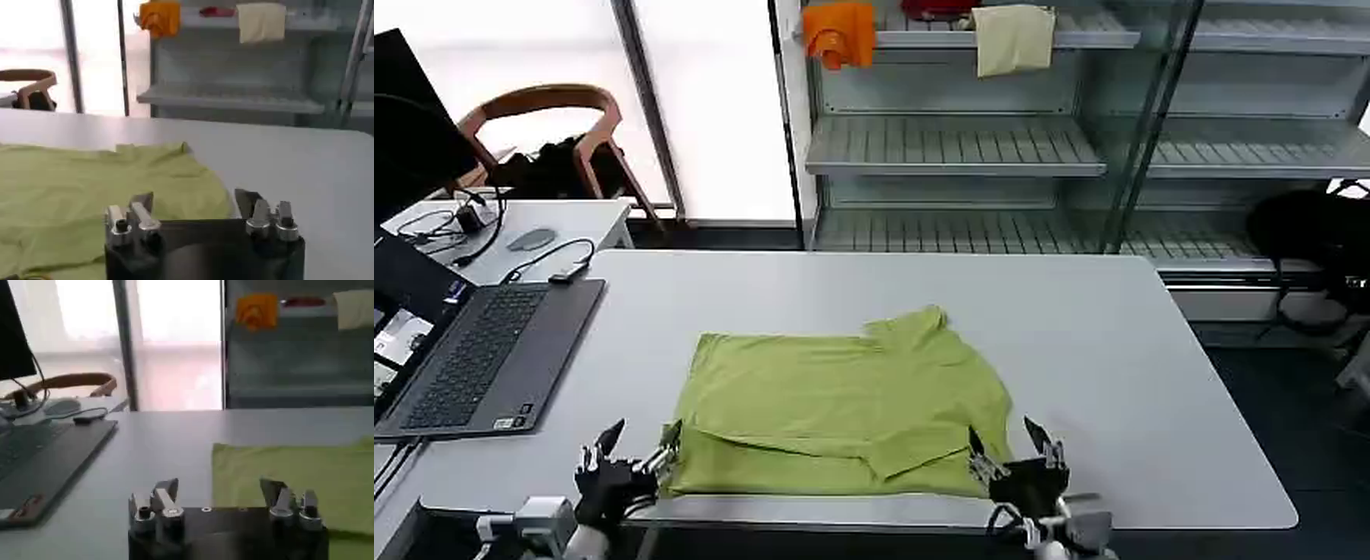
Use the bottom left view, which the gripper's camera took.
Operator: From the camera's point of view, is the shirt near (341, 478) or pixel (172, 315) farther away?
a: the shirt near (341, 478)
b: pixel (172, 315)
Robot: b
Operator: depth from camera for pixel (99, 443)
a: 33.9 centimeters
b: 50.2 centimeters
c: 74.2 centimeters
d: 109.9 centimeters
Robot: b
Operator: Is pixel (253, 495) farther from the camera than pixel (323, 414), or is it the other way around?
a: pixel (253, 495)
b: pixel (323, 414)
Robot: b
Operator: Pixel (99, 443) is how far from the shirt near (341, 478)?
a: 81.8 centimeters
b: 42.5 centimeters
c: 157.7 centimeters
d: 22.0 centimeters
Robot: b
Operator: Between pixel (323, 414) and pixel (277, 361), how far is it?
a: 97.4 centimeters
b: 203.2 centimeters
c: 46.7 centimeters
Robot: a
